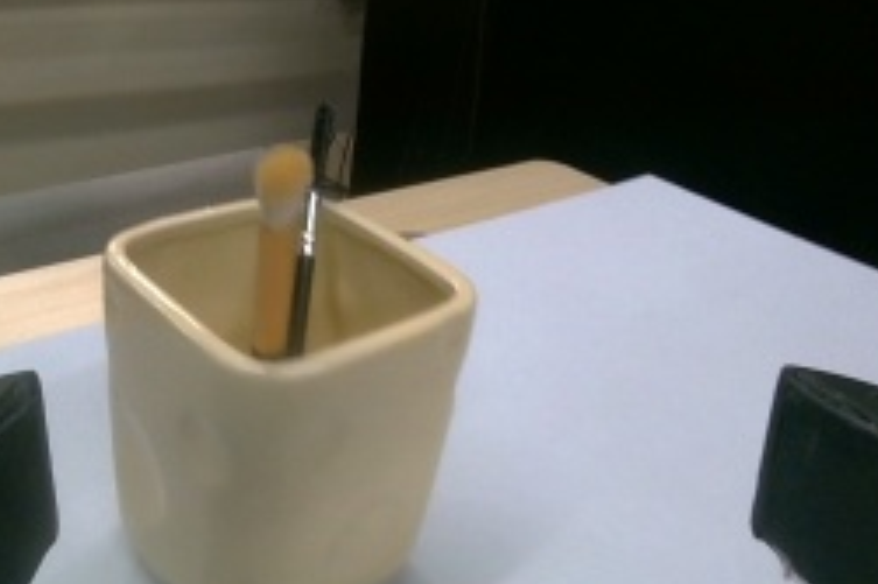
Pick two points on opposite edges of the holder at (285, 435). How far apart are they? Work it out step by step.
True span: about 9.5 cm
Edge pixels: (113, 426), (442, 426)
Apparent span = 442 - 113 = 329 px
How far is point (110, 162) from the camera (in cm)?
153.0
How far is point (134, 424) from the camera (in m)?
0.21
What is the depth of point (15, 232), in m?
1.65
